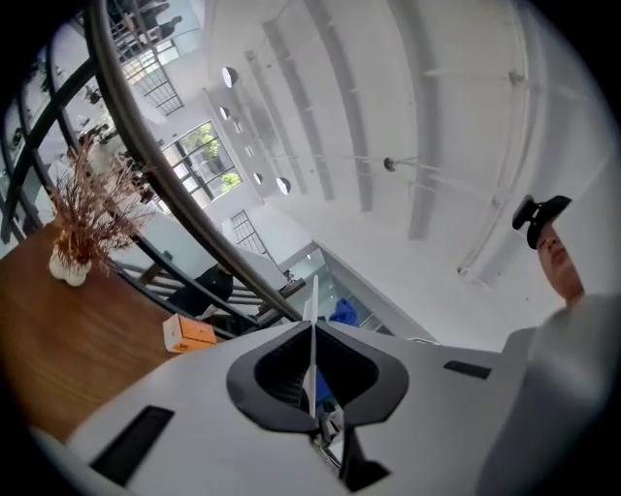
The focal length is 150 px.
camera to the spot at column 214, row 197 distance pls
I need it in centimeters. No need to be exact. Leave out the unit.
616

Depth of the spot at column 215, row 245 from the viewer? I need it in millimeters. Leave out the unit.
463

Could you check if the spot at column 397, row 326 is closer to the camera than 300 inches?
Yes

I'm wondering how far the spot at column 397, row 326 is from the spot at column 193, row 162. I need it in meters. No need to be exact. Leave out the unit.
9.76

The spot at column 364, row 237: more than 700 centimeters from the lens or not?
No

